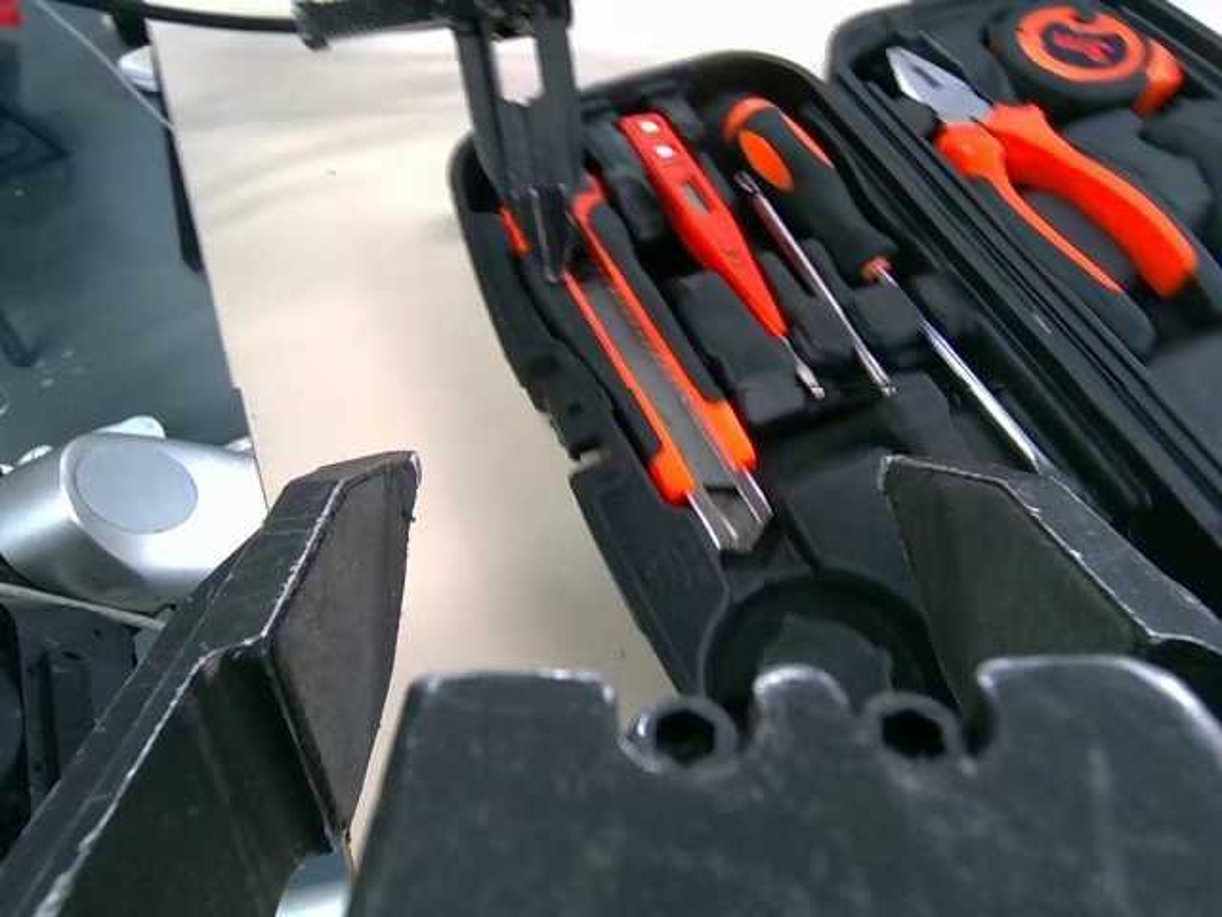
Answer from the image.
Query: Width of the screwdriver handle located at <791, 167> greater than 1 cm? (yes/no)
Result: yes
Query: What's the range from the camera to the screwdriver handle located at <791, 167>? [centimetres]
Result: 24.9 cm
